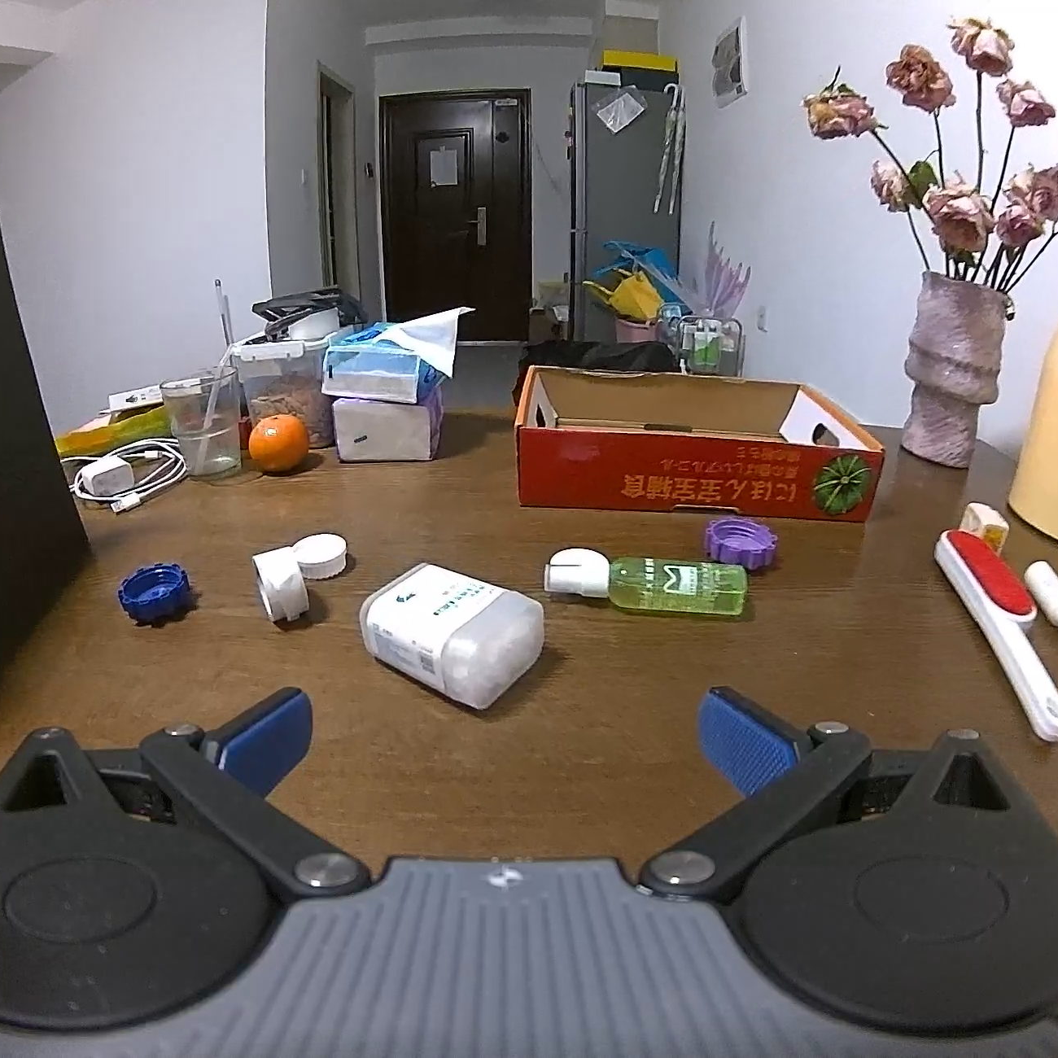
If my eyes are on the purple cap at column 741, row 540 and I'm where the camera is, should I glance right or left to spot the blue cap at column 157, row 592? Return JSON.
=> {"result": "left"}
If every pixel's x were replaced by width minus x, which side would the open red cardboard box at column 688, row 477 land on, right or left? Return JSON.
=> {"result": "left"}
